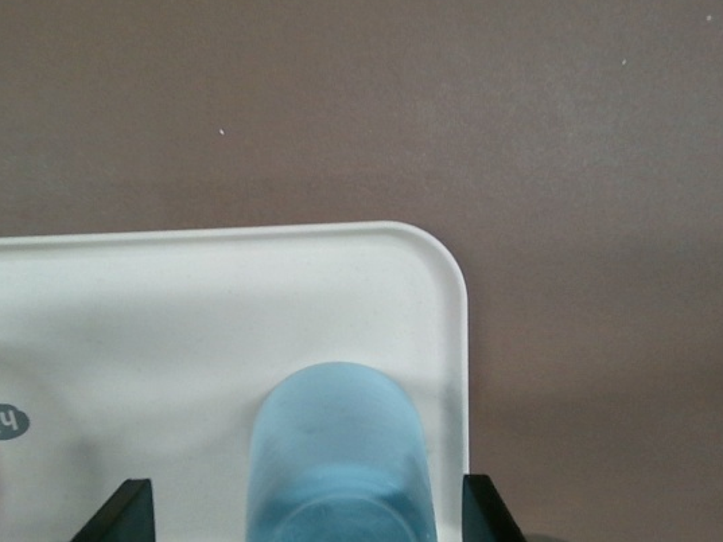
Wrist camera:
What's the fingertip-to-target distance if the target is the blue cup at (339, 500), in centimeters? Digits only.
2.9

